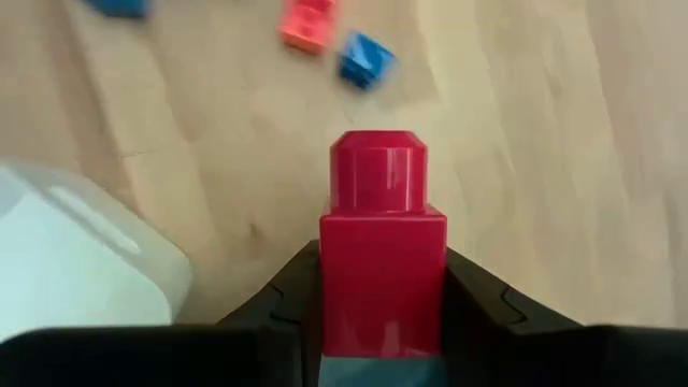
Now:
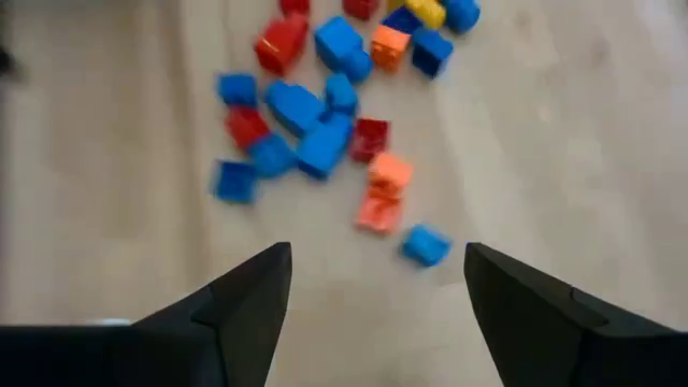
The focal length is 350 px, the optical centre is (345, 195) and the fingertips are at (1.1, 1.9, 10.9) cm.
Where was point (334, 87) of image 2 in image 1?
out of view
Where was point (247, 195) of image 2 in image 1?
[137, 7]
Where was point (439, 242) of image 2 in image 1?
[385, 52]
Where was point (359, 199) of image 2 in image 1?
[285, 7]
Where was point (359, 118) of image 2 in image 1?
out of view
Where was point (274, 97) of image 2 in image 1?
out of view
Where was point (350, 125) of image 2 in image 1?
out of view
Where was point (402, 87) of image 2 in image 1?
out of view
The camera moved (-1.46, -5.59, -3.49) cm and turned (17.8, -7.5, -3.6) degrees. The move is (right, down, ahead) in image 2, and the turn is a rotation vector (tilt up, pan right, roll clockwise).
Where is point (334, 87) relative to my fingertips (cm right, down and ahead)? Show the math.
Same point in image 1: out of view, so can't triangulate
Depth by eye ≈ 31.2 cm
Right of the camera = (x − centre x) × depth ÷ focal length = (334 − 345) × 31.2 ÷ 350 = -1.0 cm
Down from the camera = (y − centre y) × depth ÷ focal length = (87 − 195) × 31.2 ÷ 350 = -9.6 cm
Offset = (right, down, depth) − fingertips = (-1.0, -9.6, 31.2) − (1.1, 1.9, 10.9) = (-2.1, -11.5, 20.3) cm
Between the fingers? no
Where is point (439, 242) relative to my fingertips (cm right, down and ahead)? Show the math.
Same point in image 1: (385, 52)
Lens distortion: small
With the camera's turn undone = (385, 52) rotated by (-17.8, 7.5, 3.6) degrees = (433, 170)
Disparity in y = 170 − 242 = -72 px
Pixels from centre = 170 − 195 = -25 px
Depth = (focal length × move down − pixels from centre × move ahead) ÷ disparity = (350 × (-5.59) − (-25) × (-3.49)) ÷ (-72) = (-1956.5 − 87.25) ÷ (-72) = -2043.75 ÷ (-72) = 28.4 cm
Right of the camera = (x − centre x) × depth ÷ focal length = (439 − 345) × 28.4 ÷ 350 = 7.6 cm
Down from the camera = (y − centre y) × depth ÷ focal length = (242 − 195) × 28.4 ÷ 350 = 3.8 cm
Offset = (right, down, depth) − fingertips = (7.6, 3.8, 28.4) − (1.1, 1.9, 10.9) = (6.5, 1.9, 17.5) cm
Between the fingers? no
